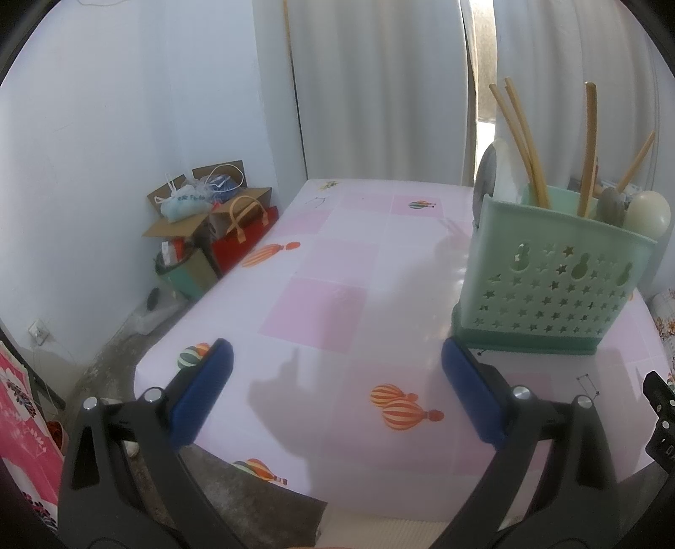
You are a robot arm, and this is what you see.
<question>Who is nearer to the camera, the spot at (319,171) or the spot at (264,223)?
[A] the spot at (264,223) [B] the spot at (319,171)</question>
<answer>A</answer>
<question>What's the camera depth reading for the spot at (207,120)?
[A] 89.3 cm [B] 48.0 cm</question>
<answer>A</answer>
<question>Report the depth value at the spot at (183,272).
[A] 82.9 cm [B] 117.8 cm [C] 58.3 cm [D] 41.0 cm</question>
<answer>A</answer>
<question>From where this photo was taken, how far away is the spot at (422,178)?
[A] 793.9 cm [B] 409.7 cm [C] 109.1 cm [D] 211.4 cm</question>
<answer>C</answer>
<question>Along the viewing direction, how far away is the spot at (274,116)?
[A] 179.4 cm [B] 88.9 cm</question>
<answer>B</answer>
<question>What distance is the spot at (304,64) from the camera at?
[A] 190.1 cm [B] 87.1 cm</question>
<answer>B</answer>
